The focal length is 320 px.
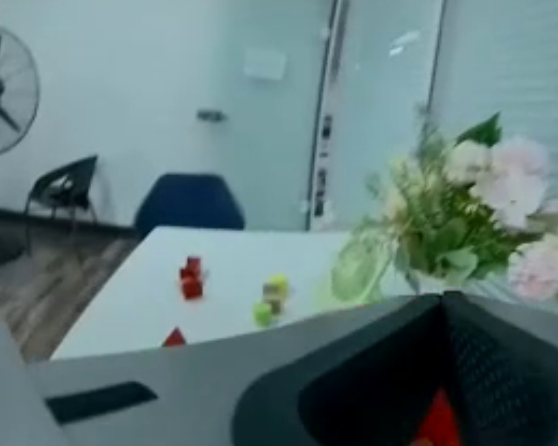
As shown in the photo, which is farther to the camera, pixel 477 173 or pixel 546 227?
pixel 477 173

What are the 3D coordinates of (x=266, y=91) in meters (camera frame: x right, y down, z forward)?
(-0.147, -0.979, 2.504)

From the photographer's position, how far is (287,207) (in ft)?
9.229

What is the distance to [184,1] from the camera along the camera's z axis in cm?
231.1

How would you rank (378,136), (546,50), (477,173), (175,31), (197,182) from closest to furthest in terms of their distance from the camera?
(477,173)
(546,50)
(378,136)
(197,182)
(175,31)

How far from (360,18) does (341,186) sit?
2.524 feet

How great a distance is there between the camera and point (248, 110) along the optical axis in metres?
2.560

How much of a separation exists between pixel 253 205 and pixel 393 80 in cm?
206.1

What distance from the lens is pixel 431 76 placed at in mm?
591

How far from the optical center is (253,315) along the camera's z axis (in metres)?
0.622

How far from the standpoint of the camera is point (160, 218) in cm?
151.0

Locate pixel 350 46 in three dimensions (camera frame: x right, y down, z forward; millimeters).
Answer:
(283, -834, 1413)

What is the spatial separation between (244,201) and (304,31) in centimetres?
142.0

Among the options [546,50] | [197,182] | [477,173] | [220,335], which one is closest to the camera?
[477,173]

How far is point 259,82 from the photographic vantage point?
97.84 inches

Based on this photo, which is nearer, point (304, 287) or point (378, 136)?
point (304, 287)

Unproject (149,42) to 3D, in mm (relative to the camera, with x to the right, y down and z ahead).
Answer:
(-1082, -1263, 2426)

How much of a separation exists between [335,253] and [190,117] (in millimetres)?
2102

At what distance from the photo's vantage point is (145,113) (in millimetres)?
2606

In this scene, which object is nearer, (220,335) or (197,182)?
(220,335)

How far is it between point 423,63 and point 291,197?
85.18 inches

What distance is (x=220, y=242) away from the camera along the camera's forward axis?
917 millimetres

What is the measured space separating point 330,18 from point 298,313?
2.426m
